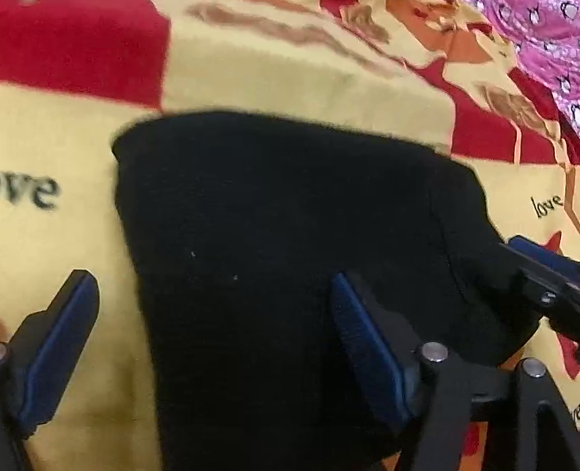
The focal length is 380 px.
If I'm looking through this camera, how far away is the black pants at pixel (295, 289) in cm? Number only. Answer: 12.3
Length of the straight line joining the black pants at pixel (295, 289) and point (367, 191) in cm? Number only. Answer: 6.3
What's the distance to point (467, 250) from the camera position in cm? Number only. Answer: 17.8
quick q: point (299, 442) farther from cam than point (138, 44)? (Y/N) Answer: N
